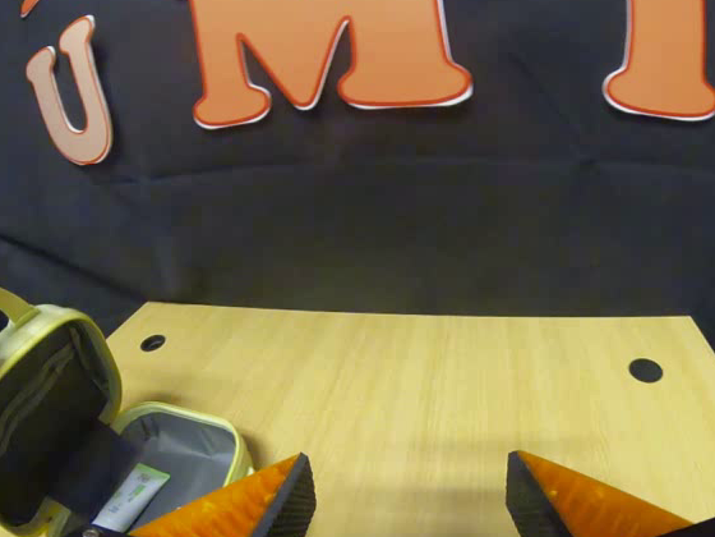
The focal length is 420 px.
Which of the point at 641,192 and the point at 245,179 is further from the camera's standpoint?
the point at 245,179

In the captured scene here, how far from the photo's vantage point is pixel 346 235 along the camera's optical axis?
2.058ft

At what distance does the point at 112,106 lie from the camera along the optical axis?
1.774 ft

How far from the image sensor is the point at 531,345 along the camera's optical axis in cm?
58.5

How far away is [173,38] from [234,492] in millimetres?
598

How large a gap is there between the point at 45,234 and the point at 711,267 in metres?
1.252

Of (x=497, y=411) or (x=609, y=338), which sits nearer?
(x=497, y=411)

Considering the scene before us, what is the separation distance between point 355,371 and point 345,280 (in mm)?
176

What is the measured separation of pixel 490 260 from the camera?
59.1 cm

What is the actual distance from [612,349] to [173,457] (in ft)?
2.160

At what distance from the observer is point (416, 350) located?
623 mm

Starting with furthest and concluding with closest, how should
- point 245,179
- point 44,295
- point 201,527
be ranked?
point 44,295, point 245,179, point 201,527

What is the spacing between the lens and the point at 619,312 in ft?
1.941

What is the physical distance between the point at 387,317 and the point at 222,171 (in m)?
0.387

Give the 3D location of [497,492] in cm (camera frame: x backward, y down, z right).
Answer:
(-36.9, 27.5, 14.7)

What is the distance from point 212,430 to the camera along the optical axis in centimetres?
45.3

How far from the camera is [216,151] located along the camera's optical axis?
570mm

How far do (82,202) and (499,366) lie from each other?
0.838 meters

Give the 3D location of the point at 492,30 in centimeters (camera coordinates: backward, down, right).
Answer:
(-37.2, -30.5, 14.1)

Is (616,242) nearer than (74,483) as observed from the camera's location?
No

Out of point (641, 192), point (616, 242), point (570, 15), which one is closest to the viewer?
point (570, 15)

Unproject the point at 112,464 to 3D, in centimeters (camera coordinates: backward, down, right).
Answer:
(-41.9, 28.4, -33.4)

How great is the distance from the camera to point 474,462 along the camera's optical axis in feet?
1.371
